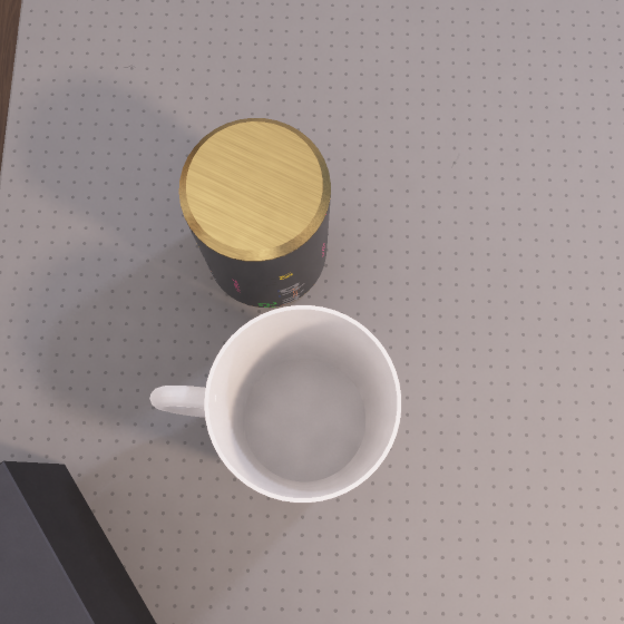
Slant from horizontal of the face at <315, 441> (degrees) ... 0°
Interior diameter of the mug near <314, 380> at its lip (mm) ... 84 millimetres
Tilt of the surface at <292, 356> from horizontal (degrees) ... 84°
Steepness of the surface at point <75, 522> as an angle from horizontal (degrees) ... 90°
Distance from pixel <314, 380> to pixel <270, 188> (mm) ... 133 millimetres
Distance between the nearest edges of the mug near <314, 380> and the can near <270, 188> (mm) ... 26 millimetres
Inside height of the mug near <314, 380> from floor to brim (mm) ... 108 millimetres
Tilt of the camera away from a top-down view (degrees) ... 12°
